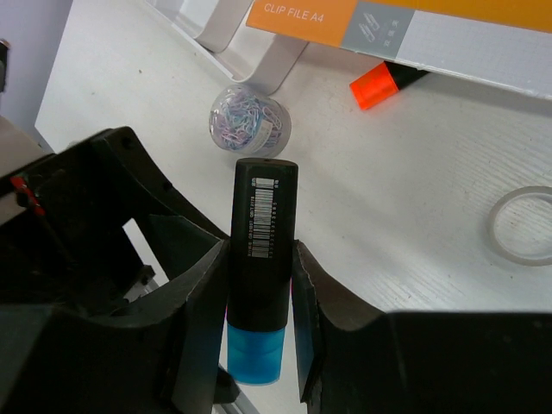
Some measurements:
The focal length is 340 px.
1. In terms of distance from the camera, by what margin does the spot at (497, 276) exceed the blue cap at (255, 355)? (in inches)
3.2 inches
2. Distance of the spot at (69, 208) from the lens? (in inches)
6.4 inches
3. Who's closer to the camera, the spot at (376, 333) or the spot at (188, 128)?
the spot at (376, 333)
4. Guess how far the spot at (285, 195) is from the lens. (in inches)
5.0 inches
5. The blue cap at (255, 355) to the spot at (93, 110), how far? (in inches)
20.1 inches
